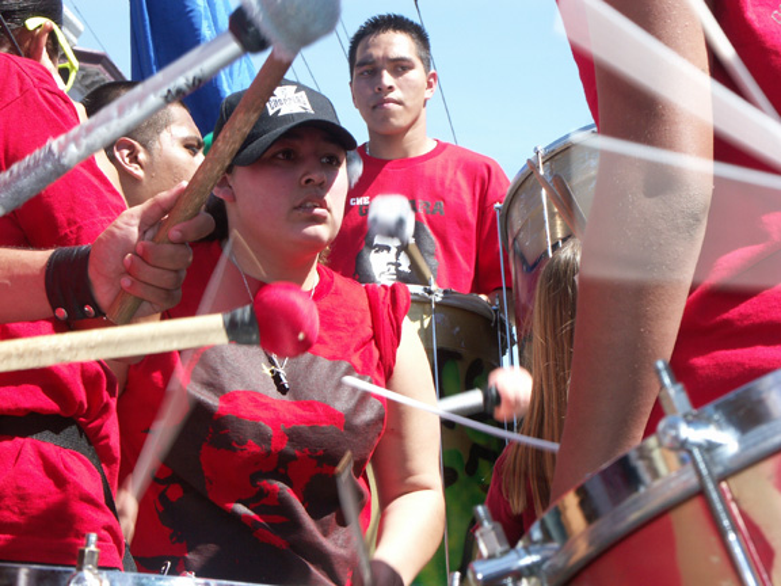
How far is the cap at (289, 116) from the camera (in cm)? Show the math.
Endpoints: (213, 135), (338, 116)
True span ≈ 16.2 cm
Span in the image = √((338 − 213)² + (135 − 116)²) = 126 px
Focal length ≈ 2280 px
Distance from the camera = focal length × true span / span in the image = 2280 × 16.2 / 126 = 293.1 cm
